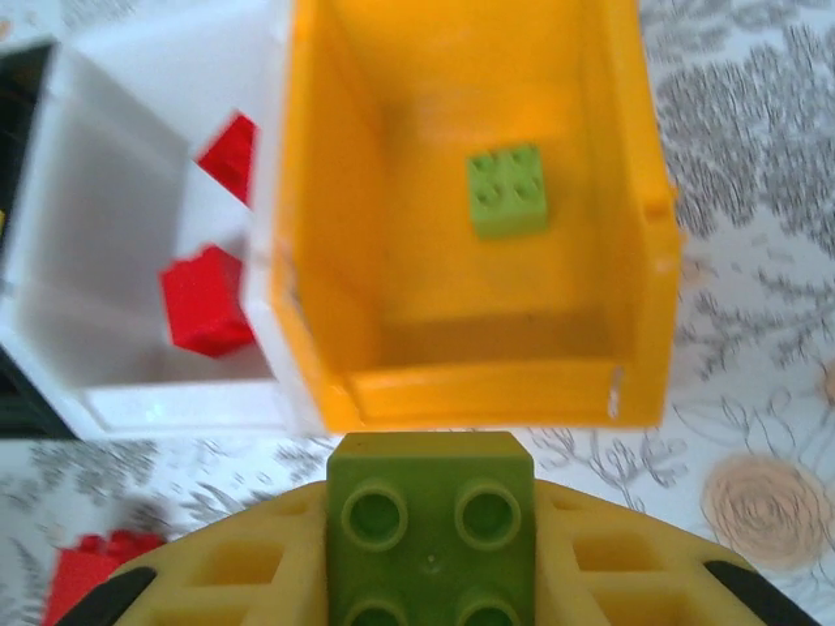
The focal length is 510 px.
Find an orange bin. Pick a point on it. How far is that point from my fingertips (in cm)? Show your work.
Where the fingertips would meet: pixel (427, 506), depth ≈ 9.3 cm
Orange bin: pixel (422, 325), depth ≈ 22.7 cm
Ahead = object depth - fingertip depth = 22.7 - 9.3 = 13.4 cm
Right of the fingertips ≈ -0.1 cm
Down from the fingertips ≈ -3.0 cm
Straight-line distance = √(ahead² + right² + down²) = √(13.4² + (-0.1)² + (-3.0)²) = 13.7 cm
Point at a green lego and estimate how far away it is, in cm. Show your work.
Location: (433, 527)
Edges: (328, 529), (534, 529)
Apparent span = 534 - 328 = 206 px
Real span ≈ 3.2 cm
Depth = focal length · real span / apparent span = 510 · 3.2 / 206 = 7.9 cm
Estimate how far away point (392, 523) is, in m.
0.08
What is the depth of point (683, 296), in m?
0.20
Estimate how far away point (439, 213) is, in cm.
24.0
